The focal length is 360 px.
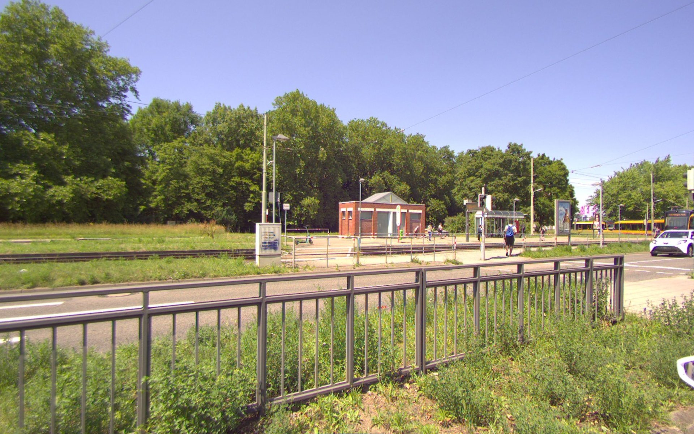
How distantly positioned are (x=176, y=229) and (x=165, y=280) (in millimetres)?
29658

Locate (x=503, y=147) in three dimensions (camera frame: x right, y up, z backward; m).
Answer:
(27.00, 12.25, -62.43)

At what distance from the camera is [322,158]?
55.6m

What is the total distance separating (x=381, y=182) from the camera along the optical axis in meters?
67.9

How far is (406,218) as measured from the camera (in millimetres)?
35657

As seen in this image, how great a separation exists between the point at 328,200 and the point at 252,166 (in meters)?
14.2

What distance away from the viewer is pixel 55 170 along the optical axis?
35.1 metres

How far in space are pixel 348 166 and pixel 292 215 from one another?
15960mm

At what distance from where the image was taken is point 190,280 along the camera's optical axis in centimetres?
964

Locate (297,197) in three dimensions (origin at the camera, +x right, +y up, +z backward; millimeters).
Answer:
(-8987, 3710, -61114)

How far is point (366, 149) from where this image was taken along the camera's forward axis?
66.8 m

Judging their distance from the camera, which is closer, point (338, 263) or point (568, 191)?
point (338, 263)

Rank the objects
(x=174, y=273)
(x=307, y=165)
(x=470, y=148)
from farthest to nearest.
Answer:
(x=470, y=148), (x=307, y=165), (x=174, y=273)

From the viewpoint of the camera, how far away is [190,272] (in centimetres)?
981

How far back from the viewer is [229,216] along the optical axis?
4789 centimetres

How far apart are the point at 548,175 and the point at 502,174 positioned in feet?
41.8

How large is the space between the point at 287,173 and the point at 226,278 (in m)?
44.7

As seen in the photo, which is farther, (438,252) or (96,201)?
(96,201)

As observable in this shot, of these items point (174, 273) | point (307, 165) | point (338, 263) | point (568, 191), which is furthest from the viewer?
point (568, 191)

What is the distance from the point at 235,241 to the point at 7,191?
24132 mm

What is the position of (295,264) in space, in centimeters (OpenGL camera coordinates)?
(-181, -144, -1179)

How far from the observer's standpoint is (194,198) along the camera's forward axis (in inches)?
1965

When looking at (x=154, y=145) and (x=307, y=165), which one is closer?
(x=307, y=165)
